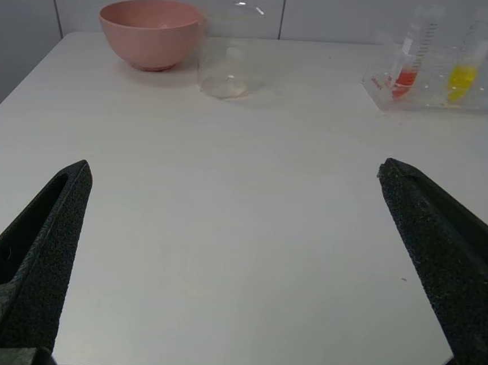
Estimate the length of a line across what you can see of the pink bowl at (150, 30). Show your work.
Real size ~ 13.2 cm
Edges: (105, 35), (201, 35)
Size in pixels = 201 - 105 = 96 px
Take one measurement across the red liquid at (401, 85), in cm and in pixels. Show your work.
Real size ~ 4.1 cm
Edges: (395, 97), (411, 69)
Size in pixels = sqrt((411 - 395)**2 + (97 - 69)**2) = 32 px
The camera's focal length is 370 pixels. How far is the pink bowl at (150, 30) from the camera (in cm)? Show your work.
Depth = focal length * real size / size in pixels = 370 * 13.2 / 96 = 50.9 cm
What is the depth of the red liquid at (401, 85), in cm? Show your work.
Depth = focal length * real size / size in pixels = 370 * 4.1 / 32 = 47.4 cm
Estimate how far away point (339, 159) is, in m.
0.391
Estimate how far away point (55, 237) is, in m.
0.090
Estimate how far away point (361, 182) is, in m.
0.365
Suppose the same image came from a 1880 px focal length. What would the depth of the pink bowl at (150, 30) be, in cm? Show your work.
Depth = focal length * real size / size in pixels = 1880 * 13.2 / 96 = 258.5 cm
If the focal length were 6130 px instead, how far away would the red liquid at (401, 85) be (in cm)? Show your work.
Depth = focal length * real size / size in pixels = 6130 * 4.1 / 32 = 785.4 cm
